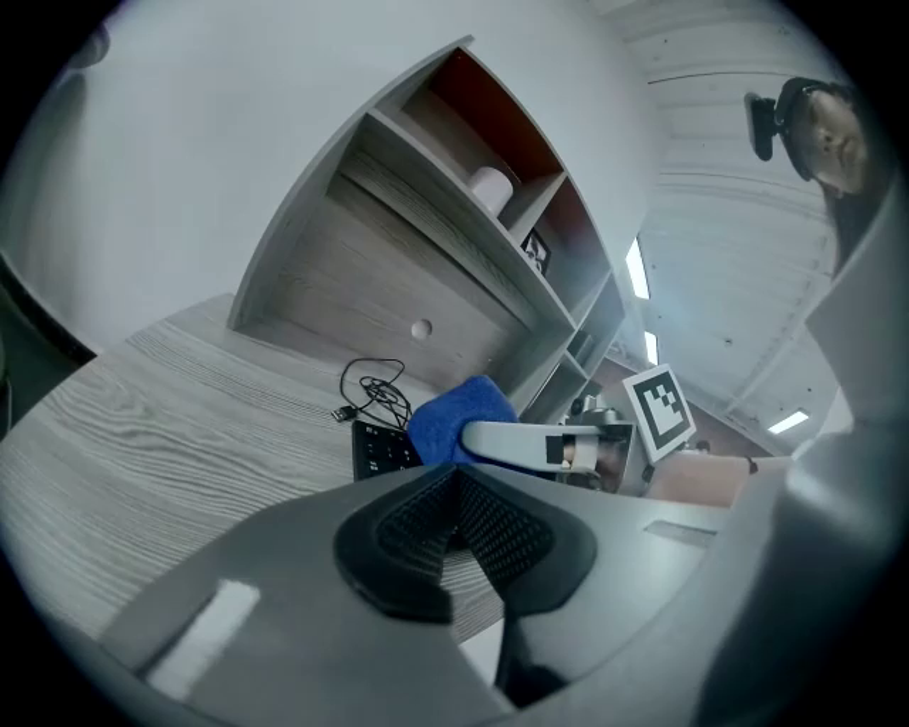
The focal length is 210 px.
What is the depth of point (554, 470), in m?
0.130
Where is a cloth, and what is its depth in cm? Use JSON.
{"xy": [436, 425], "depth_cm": 16.9}
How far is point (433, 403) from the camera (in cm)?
18.7
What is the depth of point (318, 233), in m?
0.306
